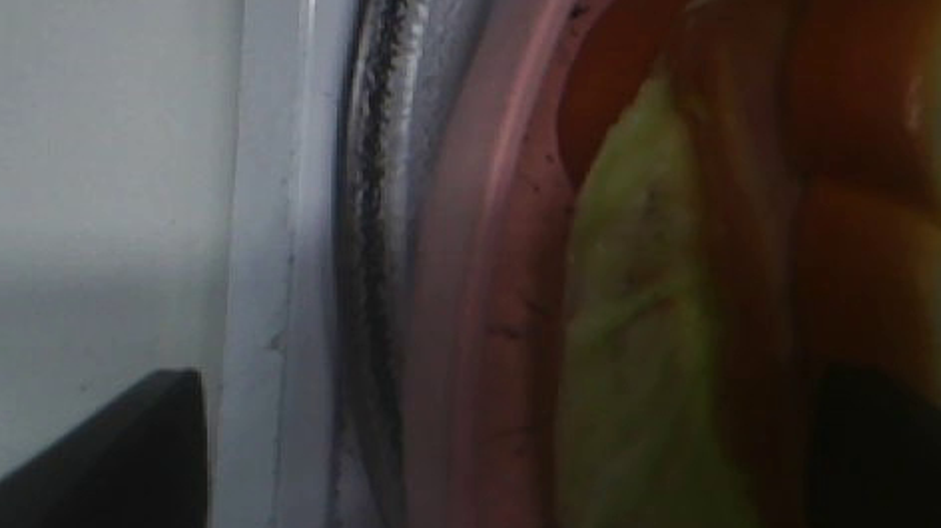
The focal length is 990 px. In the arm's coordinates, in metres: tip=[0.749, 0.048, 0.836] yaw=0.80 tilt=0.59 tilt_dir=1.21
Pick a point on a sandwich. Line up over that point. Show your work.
Sandwich: pixel (772, 202)
Where the gripper would land: (407, 374)
Offset right in the image ≈ 0.044 m
Offset up in the image ≈ 0.025 m
Image right, in the arm's axes = (cos(yaw), sin(yaw)) = (cos(0.80), sin(0.80)) = (0.697, 0.717)
Image up, in the arm's axes = (-sin(yaw), cos(yaw)) = (-0.717, 0.697)
Move = offset right × image right + offset up × image up = 0.044 × (0.697, 0.717) + 0.025 × (-0.717, 0.697) = (0.013, 0.049) m
New position = tip + move = (0.749, 0.048) + (0.013, 0.049) = (0.762, 0.097) m
Length of the move = √(0.013² + 0.049²) = 0.051 m
Lined up before the move (within 0.02 m)? 0.051 ≥ 0.02, so no
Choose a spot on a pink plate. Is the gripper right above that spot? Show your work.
Pink plate: pixel (483, 337)
Where the gripper would land: (407, 374)
Offset right in the image ≈ -0.006 m (measured parallel to the ground, though from here the point appears right of the landing spot)
Offset up in the image ≈ 0.014 m
Image right, in the arm's axes = (cos(yaw), sin(yaw)) = (cos(0.80), sin(0.80)) = (0.697, 0.717)
Image up, in the arm's axes = (-sin(yaw), cos(yaw)) = (-0.717, 0.697)
Move = offset right × image right + offset up × image up = -0.006 × (0.697, 0.717) + 0.014 × (-0.717, 0.697) = (-0.014, 0.005) m
New position = tip + move = (0.749, 0.048) + (-0.014, 0.005) = (0.735, 0.053) m
Length of the move = √((-0.014)² + 0.005²) = 0.015 m
Lined up (within 0.02 m)? 0.015 < 0.02, so yes
